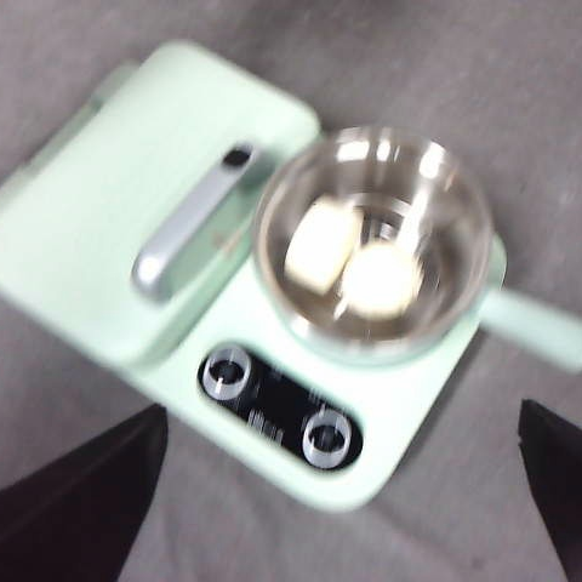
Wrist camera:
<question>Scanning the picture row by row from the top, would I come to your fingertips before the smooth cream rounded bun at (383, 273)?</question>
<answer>No.</answer>
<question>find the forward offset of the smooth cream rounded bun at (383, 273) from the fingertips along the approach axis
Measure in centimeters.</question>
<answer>23.7 centimeters ahead.</answer>
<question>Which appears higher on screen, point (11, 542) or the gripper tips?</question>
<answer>In the picture, the gripper tips appear higher than point (11, 542).</answer>
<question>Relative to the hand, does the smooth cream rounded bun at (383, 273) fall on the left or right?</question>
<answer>The answer is right.</answer>
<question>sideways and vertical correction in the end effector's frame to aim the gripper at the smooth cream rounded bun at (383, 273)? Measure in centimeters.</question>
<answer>You'd move 2.7 centimeters to the right and 4.9 centimeters down.</answer>
